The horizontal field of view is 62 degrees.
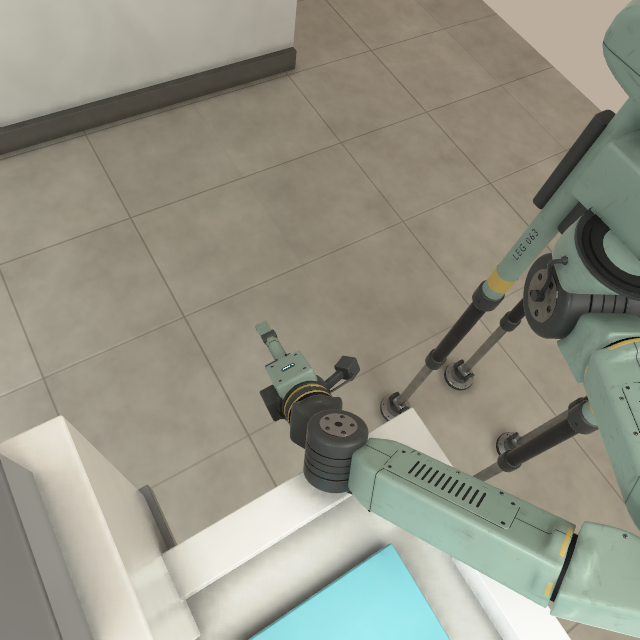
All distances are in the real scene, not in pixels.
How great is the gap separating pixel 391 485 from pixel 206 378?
3.961 ft

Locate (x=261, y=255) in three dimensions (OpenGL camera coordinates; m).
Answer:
(-0.208, 0.230, -1.883)

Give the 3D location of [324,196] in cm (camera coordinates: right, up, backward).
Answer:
(1.7, 47.7, -204.4)

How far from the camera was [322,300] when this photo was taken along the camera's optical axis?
5.993 feet

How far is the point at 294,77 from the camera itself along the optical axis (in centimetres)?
234.1

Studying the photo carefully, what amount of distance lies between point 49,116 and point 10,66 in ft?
0.725

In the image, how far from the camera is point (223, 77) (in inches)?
86.52

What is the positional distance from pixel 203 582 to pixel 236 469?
3.254 feet

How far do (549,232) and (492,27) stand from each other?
2.365 metres

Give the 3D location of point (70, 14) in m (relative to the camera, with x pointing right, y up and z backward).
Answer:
(-0.809, 0.990, -1.716)

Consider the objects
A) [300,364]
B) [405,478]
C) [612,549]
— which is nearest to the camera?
[612,549]

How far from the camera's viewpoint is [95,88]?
1.969 meters

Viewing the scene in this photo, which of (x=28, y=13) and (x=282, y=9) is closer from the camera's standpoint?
(x=28, y=13)

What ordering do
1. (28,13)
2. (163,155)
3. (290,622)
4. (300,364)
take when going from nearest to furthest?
1. (290,622)
2. (300,364)
3. (28,13)
4. (163,155)

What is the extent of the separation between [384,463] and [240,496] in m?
1.063

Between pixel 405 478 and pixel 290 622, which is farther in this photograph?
pixel 290 622

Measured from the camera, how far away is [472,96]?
2424 mm

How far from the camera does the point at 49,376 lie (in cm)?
159.1

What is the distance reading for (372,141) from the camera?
7.262 feet

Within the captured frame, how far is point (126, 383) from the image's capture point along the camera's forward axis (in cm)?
160.9

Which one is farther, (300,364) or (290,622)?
(300,364)

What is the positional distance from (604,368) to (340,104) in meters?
2.004

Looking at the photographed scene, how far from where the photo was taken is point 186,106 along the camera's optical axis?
7.152ft
